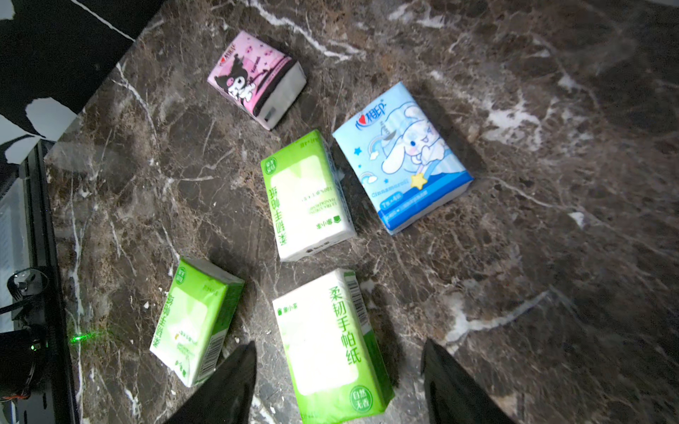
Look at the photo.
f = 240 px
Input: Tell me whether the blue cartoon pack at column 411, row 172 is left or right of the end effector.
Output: right
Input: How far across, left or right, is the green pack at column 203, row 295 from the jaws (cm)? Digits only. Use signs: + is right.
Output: -10.0
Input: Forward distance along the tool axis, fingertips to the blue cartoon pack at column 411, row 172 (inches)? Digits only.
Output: 2.8
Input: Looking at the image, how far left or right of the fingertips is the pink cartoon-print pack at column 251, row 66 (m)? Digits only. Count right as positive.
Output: -0.071
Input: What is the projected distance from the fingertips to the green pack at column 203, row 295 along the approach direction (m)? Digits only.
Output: 0.071
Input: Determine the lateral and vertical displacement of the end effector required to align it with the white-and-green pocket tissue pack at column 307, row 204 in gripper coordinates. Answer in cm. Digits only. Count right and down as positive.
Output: (-2.0, -2.5)
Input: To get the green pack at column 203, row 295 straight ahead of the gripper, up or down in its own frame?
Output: down
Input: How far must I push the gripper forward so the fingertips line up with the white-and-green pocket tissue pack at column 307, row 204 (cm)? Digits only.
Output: 8.1
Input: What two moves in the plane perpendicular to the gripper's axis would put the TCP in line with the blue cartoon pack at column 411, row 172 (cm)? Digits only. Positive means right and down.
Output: (4.2, -4.8)
